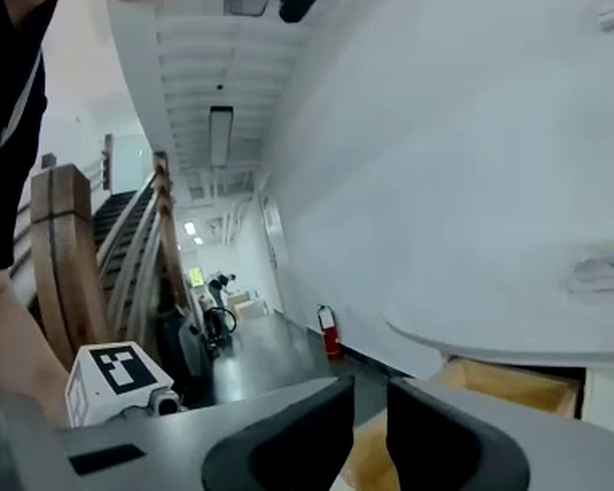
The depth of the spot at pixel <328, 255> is 6 ft.
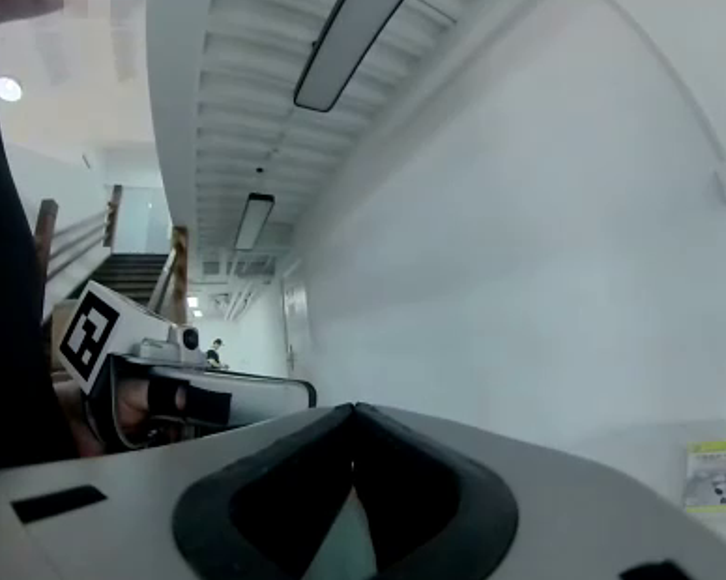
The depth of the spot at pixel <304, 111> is 5 ft.
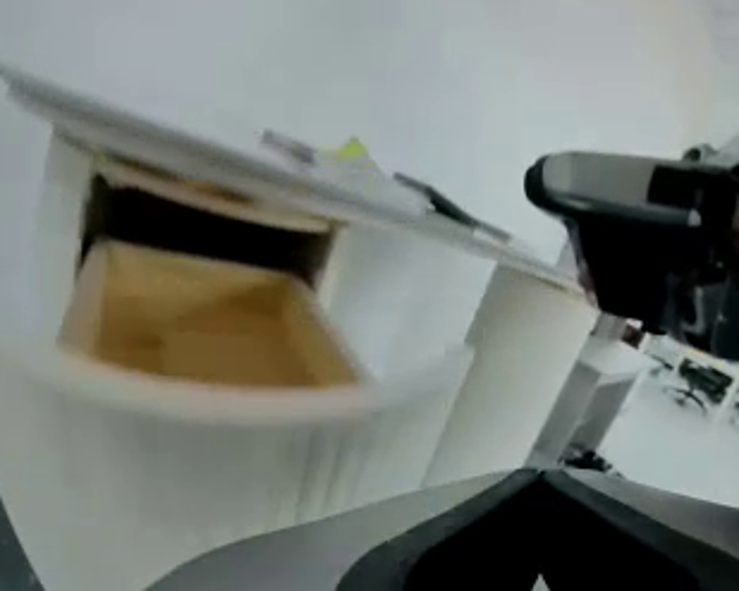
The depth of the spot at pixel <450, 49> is 3 ft.
